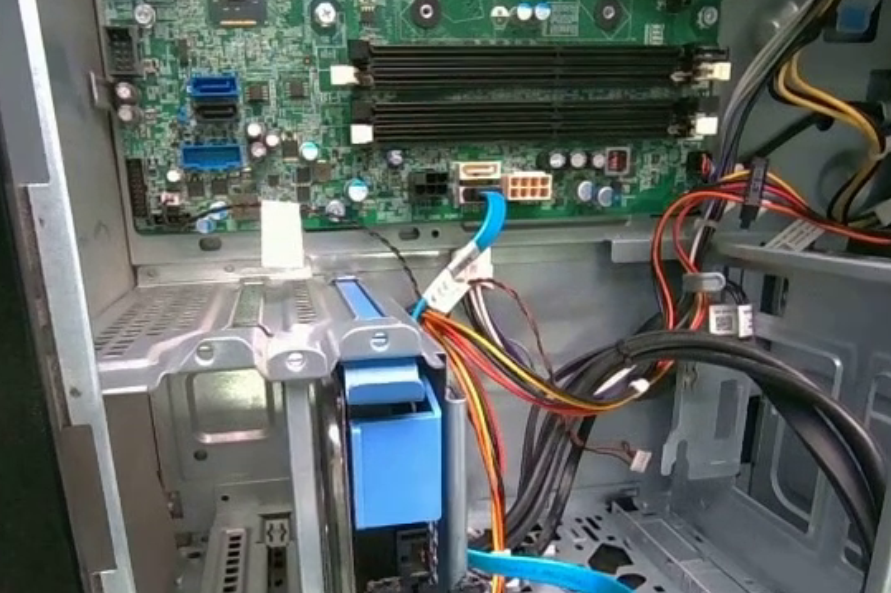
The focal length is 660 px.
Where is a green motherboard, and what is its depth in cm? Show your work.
Location: (336, 91)
Opposite edges: (114, 101), (705, 101)
Size in pixels = 705 − 114 = 591 px
Actual size ≈ 23.7 cm
Depth = focal length × actual size / size in pixels = 660 × 23.7 / 591 = 26.5 cm
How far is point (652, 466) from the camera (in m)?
0.349
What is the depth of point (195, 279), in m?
0.282
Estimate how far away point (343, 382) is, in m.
0.145
